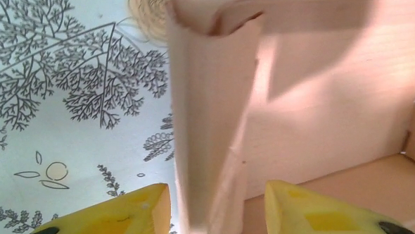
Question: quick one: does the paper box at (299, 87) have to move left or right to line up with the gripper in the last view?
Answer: left

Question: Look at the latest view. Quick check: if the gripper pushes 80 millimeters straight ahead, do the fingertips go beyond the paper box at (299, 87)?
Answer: Yes.

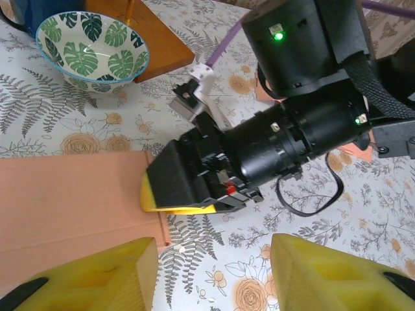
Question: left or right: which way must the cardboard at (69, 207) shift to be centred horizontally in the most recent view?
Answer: right

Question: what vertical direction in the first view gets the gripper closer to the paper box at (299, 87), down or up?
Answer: up

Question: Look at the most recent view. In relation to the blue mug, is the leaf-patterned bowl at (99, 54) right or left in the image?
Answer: right

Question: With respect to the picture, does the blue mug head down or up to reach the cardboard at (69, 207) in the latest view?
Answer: down

